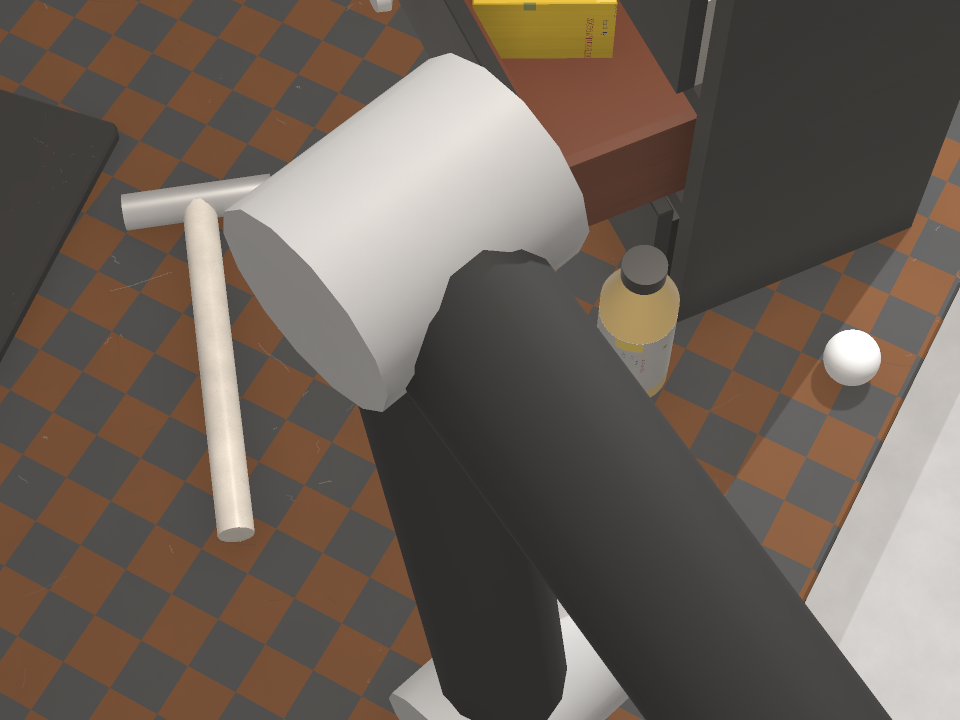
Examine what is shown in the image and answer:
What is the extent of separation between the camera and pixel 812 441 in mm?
1295

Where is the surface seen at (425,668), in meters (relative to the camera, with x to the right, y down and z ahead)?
(-0.032, 0.179, 1.075)

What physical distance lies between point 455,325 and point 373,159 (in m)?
0.067

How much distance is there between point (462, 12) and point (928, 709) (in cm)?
120.4

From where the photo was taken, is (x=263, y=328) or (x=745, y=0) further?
(x=263, y=328)

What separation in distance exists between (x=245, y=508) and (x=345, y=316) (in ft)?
2.008

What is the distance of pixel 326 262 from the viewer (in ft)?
2.150

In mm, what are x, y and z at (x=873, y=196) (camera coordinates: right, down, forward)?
(276, -115, 1302)

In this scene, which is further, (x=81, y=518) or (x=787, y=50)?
(x=81, y=518)

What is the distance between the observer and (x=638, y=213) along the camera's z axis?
4.209 feet

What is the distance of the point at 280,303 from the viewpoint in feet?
2.351

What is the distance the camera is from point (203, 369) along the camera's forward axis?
1299 mm

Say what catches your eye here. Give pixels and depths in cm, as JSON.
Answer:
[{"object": "ball", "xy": [852, 357], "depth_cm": 128.3}, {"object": "bottle", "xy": [641, 315], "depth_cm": 121.0}]

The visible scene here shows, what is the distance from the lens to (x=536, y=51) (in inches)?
50.00

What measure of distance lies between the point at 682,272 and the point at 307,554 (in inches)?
12.66

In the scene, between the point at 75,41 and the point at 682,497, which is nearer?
the point at 682,497

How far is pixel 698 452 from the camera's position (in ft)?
4.236

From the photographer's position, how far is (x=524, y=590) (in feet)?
2.995
